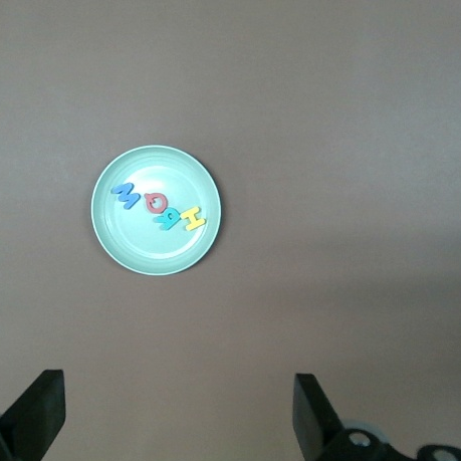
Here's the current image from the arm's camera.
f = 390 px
<question>How broad is the mint green plate in inches?</question>
<answer>Around 7.8 inches.</answer>
<question>How far does the mint green plate lie from the point of view of this shot in inches?</question>
<answer>Around 24.6 inches.</answer>
